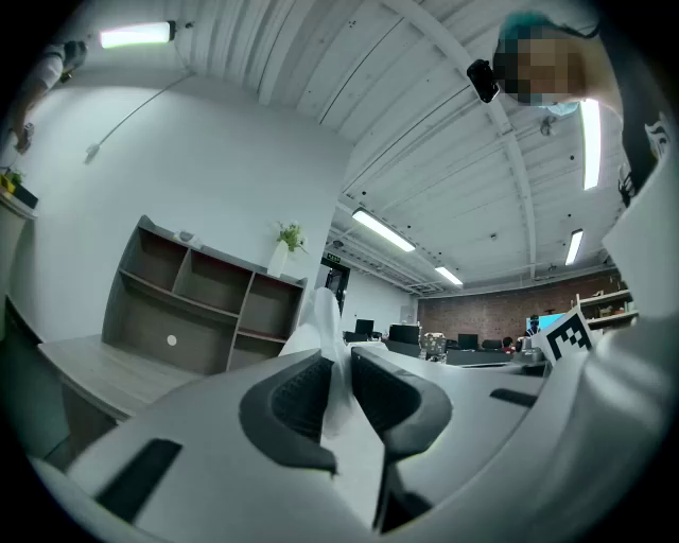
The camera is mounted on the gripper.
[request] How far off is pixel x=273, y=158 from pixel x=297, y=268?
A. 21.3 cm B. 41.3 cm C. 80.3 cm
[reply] C.
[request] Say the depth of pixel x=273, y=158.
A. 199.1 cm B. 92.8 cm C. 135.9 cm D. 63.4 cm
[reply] B.
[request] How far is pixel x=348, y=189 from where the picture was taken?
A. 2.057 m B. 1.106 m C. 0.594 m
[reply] A.
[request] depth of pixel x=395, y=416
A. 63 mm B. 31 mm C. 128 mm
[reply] A.
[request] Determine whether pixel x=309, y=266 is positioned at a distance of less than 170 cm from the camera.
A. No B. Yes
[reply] B.
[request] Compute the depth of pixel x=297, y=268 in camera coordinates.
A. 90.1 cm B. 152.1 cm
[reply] A.
